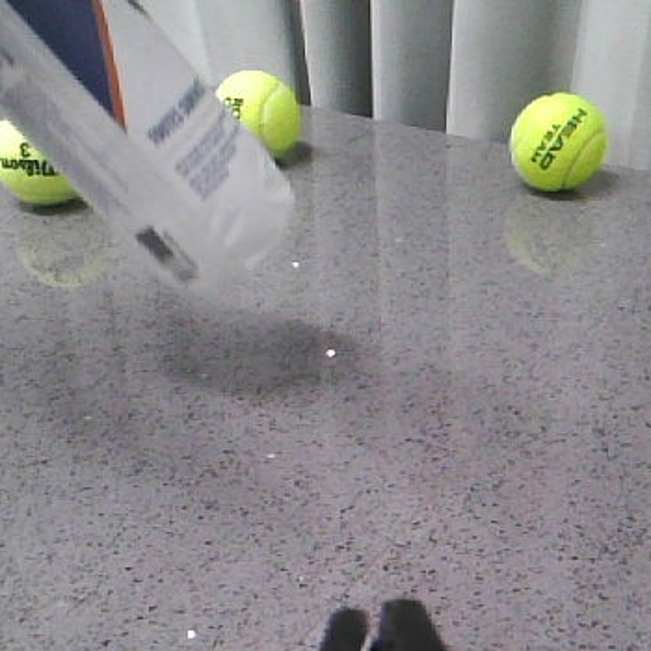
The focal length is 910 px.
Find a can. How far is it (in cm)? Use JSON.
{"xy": [142, 157], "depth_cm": 37.0}
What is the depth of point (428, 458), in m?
0.419
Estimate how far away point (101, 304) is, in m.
0.544
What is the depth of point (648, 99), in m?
0.664
